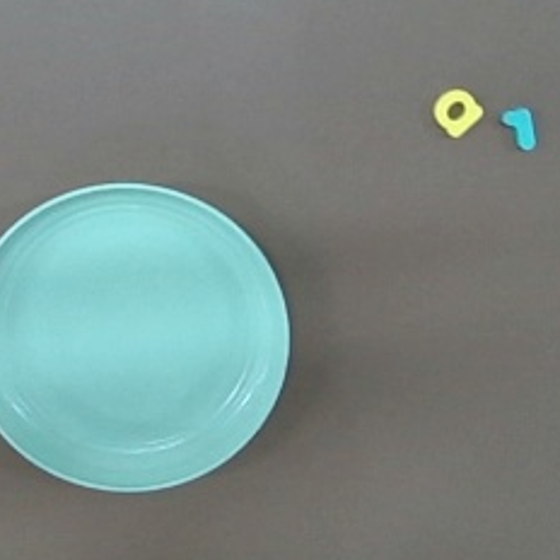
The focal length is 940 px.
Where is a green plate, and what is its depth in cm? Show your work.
Location: (129, 339)
Edge pixels: (126, 184), (126, 491)
Size in the image = 491 - 184 = 307 px
True size ≈ 19.5 cm
Depth = focal length * true size / size in the image = 940 * 19.5 / 307 = 59.7 cm
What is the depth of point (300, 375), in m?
0.600
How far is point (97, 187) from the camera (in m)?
0.543
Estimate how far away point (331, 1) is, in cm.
54.7
